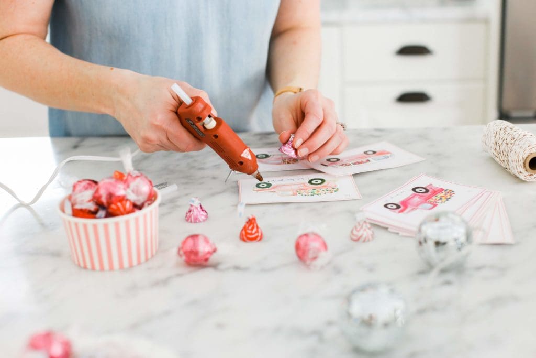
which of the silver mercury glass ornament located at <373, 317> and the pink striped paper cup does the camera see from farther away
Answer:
The pink striped paper cup.
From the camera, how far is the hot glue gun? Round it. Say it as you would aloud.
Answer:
Ninety-three centimetres.
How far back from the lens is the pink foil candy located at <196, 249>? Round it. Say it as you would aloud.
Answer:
Seventy-seven centimetres.
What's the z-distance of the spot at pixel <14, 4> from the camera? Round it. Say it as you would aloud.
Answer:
One hundred six centimetres.
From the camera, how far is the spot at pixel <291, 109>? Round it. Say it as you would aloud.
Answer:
One hundred nine centimetres.
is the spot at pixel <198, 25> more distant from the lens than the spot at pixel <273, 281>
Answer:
Yes.
